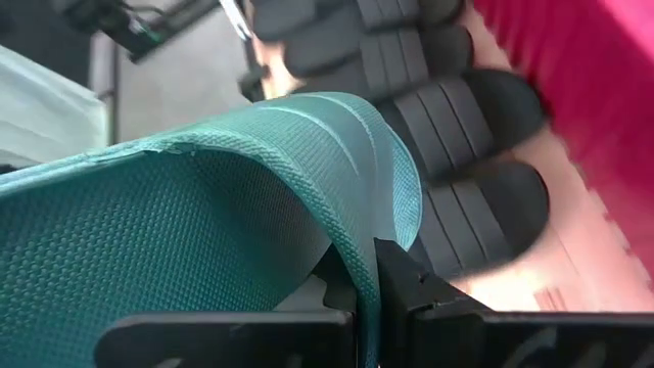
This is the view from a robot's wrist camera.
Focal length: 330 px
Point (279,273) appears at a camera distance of 6 inches.
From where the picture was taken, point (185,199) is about 4 inches away.
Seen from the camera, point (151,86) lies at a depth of 83 inches.
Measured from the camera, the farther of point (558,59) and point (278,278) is point (558,59).
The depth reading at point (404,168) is 7 inches.
